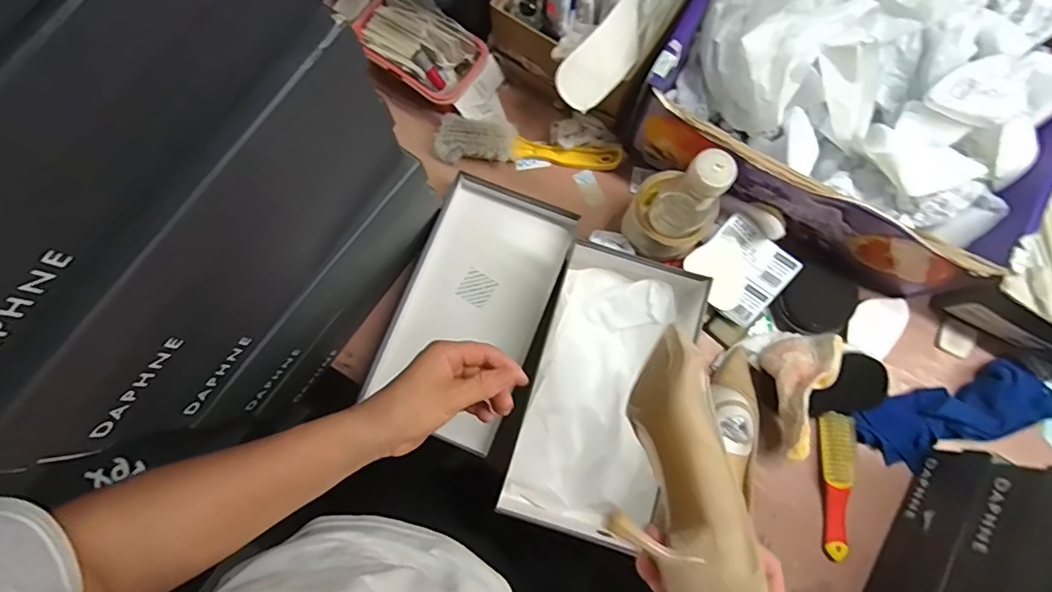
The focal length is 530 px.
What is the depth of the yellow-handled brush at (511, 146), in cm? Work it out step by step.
Edges: (435, 134), (616, 168)
Real size across the line of sight ≈ 23.5 cm
Apparent size = √((616 - 435)² + (168 - 134)²) = 184 px
Distance from the camera = focal length × real size / apparent size = 530 × 23.5 / 184 = 67.7 cm
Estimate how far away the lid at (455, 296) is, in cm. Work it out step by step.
Edges: (534, 199), (436, 435)
Real size across the line of sight ≈ 30.6 cm
Apparent size = √((534 - 436)² + (435 - 199)²) = 256 px
Distance from the camera = focal length × real size / apparent size = 530 × 30.6 / 256 = 63.4 cm
